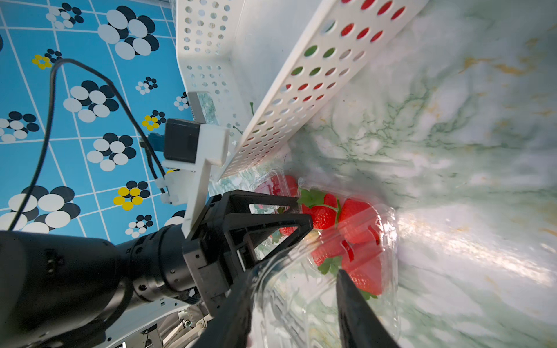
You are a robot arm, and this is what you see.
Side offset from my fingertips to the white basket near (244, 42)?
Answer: left: 6.2 cm
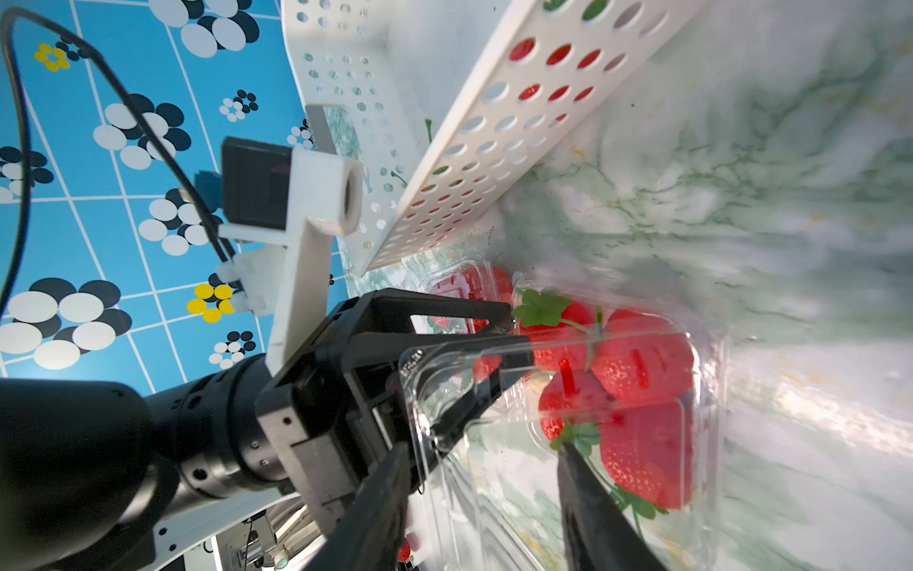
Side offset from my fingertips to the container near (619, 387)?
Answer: right: 6.0 cm
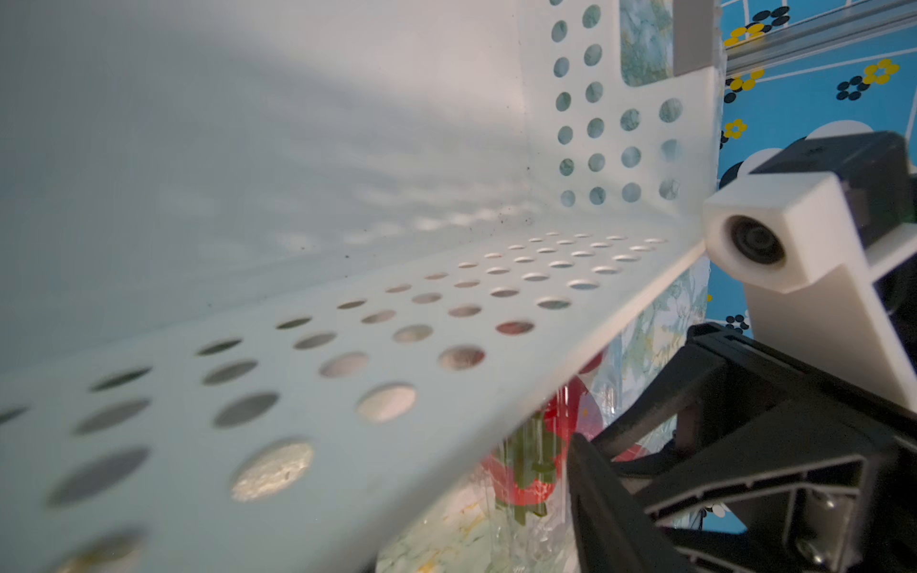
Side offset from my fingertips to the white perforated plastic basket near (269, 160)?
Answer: left: 5.9 cm
